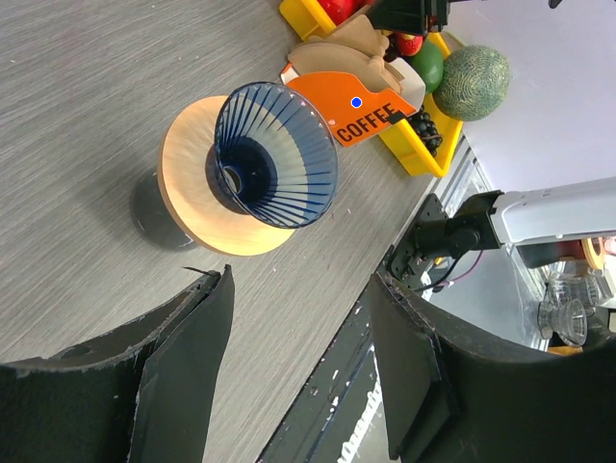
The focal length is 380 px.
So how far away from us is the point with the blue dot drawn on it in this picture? It's roughly 482 mm from the lens.
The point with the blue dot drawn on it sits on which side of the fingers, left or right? Right, no doubt.
